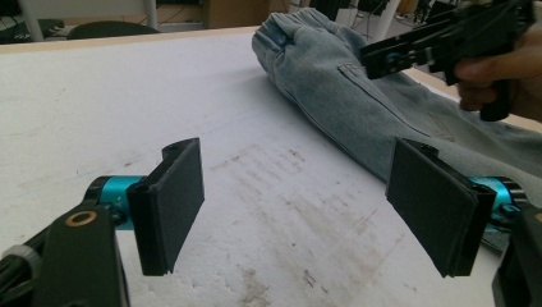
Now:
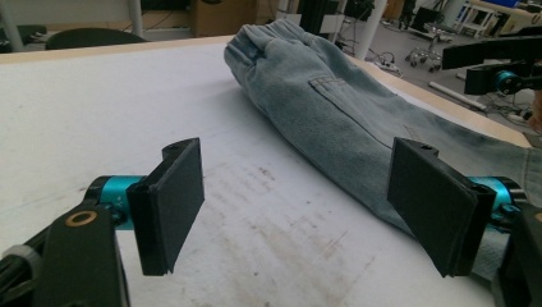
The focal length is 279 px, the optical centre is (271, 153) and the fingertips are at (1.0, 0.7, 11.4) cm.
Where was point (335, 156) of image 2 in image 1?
[364, 139]
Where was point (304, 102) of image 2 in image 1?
[333, 87]
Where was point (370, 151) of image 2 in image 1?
[399, 134]
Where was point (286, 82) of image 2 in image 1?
[316, 68]
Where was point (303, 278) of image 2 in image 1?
[338, 250]
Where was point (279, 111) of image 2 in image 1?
[308, 96]
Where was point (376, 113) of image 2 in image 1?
[401, 101]
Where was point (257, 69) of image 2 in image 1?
[286, 55]
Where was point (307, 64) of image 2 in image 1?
[335, 51]
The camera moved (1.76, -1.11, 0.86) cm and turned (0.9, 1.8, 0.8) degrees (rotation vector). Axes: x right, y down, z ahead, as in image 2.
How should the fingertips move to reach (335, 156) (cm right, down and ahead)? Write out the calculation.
Match in image 1: (364, 139)
Lens distortion: small
Without the rotation = (364, 139) rotated by (-0.9, -1.8, -0.8) degrees = (354, 142)
Disparity in x = 354 − 335 = 19 px
Pixels from centre = 354 − 271 = 83 px
Depth = (focal length × move right − pixels from centre × move ahead) / disparity = (279 × 1.76 − 83 × 0.86) / 19 = (491.04 − 71.38) / 19 = 419.66 / 19 = 22.1 cm
Right of the camera = (x − centre x) × depth / focal length = (335 − 271) × 22.1 / 279 = 5.1 cm
Down from the camera = (y − centre y) × depth / focal length = (156 − 153) × 22.1 / 279 = 0.2 cm
From the fingertips = (right, down, depth) − fingertips = (5.1, 0.2, 22.1) − (1.0, 0.7, 11.4) = (4.1, -0.5, 10.7) cm
Would the fingertips close on that exact spot? no
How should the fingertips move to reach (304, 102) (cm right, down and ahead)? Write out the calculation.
Match in image 1: (333, 87)
Lens distortion: small
Without the rotation = (333, 87) rotated by (-0.9, -1.8, -0.8) degrees = (323, 91)
Disparity in x = 323 − 304 = 19 px
Pixels from centre = 323 − 271 = 52 px
Depth = (focal length × move right − pixels from centre × move ahead) / disparity = (279 × 1.76 − 52 × 0.86) / 19 = (491.04 − 44.72) / 19 = 446.32 / 19 = 23.5 cm
Right of the camera = (x − centre x) × depth / focal length = (304 − 271) × 23.5 / 279 = 2.8 cm
Down from the camera = (y − centre y) × depth / focal length = (102 − 153) × 23.5 / 279 = -4.3 cm
From the fingertips = (right, down, depth) − fingertips = (2.8, -4.3, 23.5) − (1.0, 0.7, 11.4) = (1.8, -5.0, 12.1) cm
Would the fingertips close on that exact spot? no
